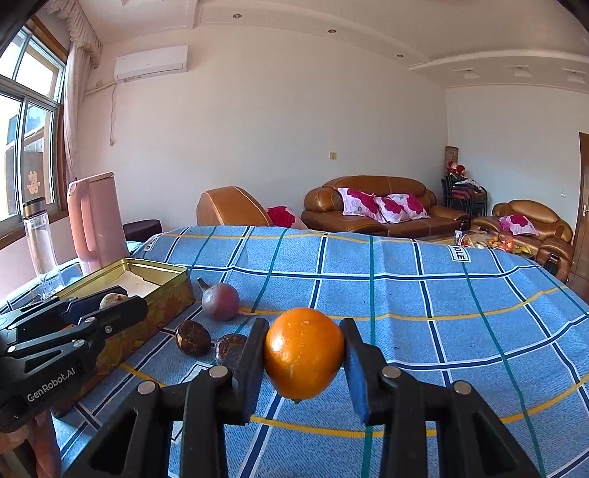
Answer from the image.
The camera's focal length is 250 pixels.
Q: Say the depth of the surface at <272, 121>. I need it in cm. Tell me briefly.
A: The estimated depth of the surface at <272, 121> from the camera is 251.0 cm.
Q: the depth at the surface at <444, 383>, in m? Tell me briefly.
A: The surface at <444, 383> lies at roughly 0.164 m from the camera.
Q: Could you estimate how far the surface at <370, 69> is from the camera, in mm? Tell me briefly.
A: Looking through the camera, the surface at <370, 69> is about 2755 mm away.
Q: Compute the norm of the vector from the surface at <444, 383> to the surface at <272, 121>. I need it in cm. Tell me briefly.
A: The distance of the surface at <444, 383> from the surface at <272, 121> is about 278.7 cm.
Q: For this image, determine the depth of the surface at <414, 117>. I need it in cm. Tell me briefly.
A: From the lens, the surface at <414, 117> is about 321.8 cm away.
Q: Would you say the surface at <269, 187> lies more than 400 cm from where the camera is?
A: no
